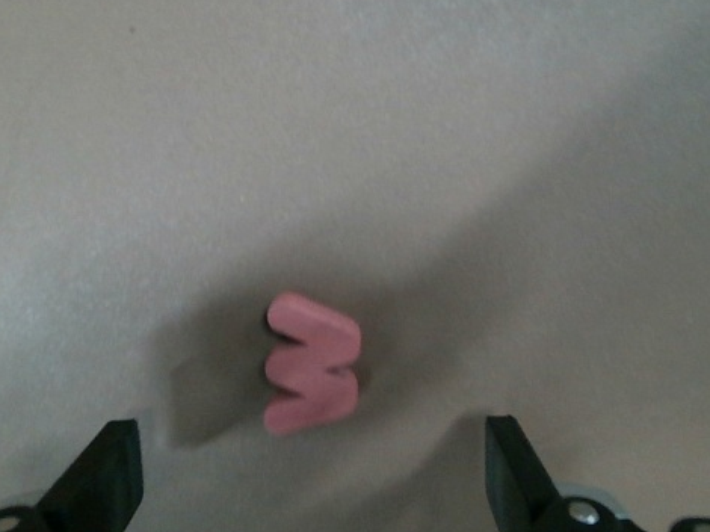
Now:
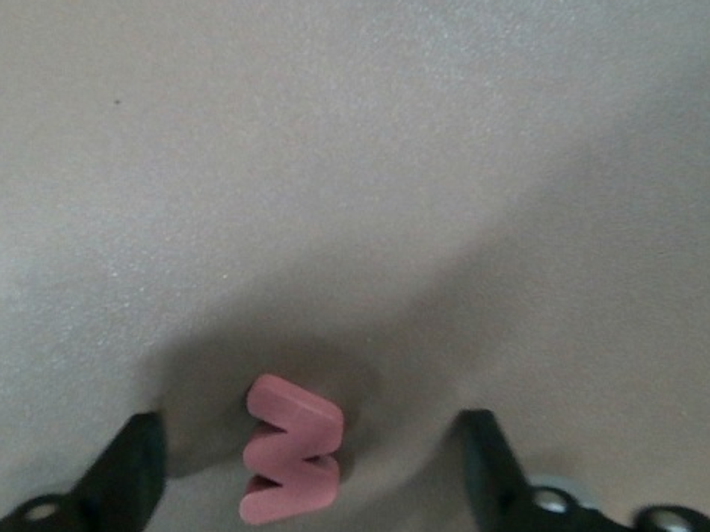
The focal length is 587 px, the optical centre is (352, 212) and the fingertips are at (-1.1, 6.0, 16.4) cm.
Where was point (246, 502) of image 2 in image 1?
[270, 414]
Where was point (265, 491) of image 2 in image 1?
[287, 403]
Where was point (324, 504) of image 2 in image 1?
[344, 413]
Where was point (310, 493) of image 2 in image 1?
[331, 403]
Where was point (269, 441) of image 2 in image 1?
[290, 354]
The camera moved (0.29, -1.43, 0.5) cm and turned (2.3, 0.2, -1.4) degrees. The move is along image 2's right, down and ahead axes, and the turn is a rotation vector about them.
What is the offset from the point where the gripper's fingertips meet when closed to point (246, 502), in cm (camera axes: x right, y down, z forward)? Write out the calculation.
In image 1: (270, 414)
Lens distortion: small
Without the rotation = (270, 414) rotated by (-2.3, -0.2, 1.4) degrees = (261, 439)
Shift in y = 439 - 502 = -63 px
Pixels from centre = 439 - 212 = 227 px
Depth = (focal length * move down - pixels from centre * move ahead) / shift = (587 * (-1.43) - 227 * 0.5) / (-63) = (-839.41 - 113.5) / (-63) = -952.91 / (-63) = 15.1 cm
Right of the camera = (x - centre x) * depth / focal length = (246 - 352) * 15.1 / 587 = -2.7 cm
Down from the camera = (y - centre y) * depth / focal length = (502 - 212) * 15.1 / 587 = 7.5 cm
Offset = (right, down, depth) - fingertips = (-2.7, 7.5, 15.1) - (-1.1, 6.0, 16.4) = (-1.6, 1.5, -1.3) cm
Would closing now pinch that exact spot? maybe
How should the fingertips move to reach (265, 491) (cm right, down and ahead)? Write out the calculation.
In image 1: (287, 403)
Lens distortion: small
Without the rotation = (287, 403) rotated by (-2.3, -0.2, 1.4) degrees = (279, 428)
Shift in y = 428 - 491 = -63 px
Pixels from centre = 428 - 212 = 216 px
Depth = (focal length * move down - pixels from centre * move ahead) / shift = (587 * (-1.43) - 216 * 0.5) / (-63) = (-839.41 - 108) / (-63) = -947.41 / (-63) = 15.0 cm
Right of the camera = (x - centre x) * depth / focal length = (265 - 352) * 15.0 / 587 = -2.2 cm
Down from the camera = (y - centre y) * depth / focal length = (491 - 212) * 15.0 / 587 = 7.1 cm
Offset = (right, down, depth) - fingertips = (-2.2, 7.1, 15.0) - (-1.1, 6.0, 16.4) = (-1.1, 1.1, -1.4) cm
Would closing now pinch that exact spot? maybe
